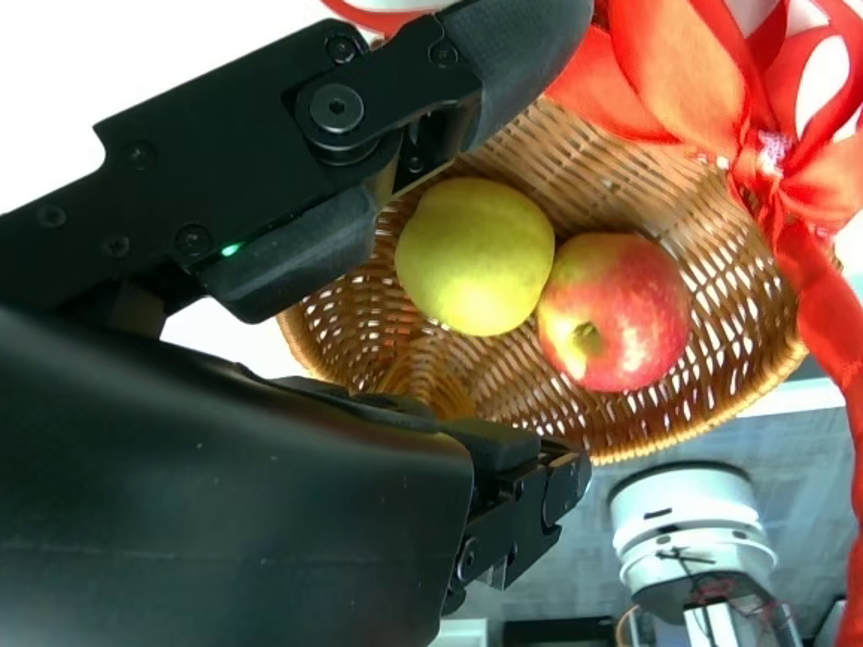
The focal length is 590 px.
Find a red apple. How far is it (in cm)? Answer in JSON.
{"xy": [616, 309], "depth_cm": 21.9}
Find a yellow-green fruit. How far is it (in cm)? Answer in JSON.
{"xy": [473, 255], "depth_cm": 21.6}
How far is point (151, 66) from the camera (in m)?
0.221
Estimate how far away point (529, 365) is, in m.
0.270
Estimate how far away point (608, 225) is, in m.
0.247
